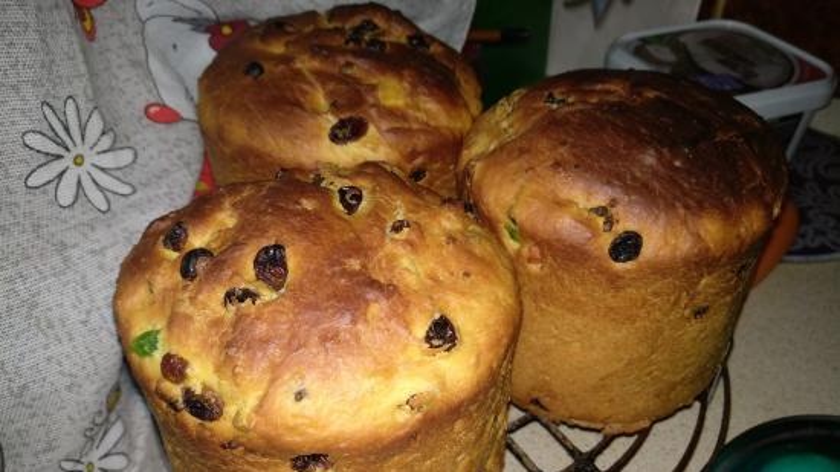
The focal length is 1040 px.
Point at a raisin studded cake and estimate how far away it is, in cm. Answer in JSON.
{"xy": [622, 236], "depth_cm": 38.4}
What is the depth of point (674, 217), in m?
0.385
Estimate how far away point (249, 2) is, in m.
0.517
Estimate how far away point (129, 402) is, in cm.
47.5
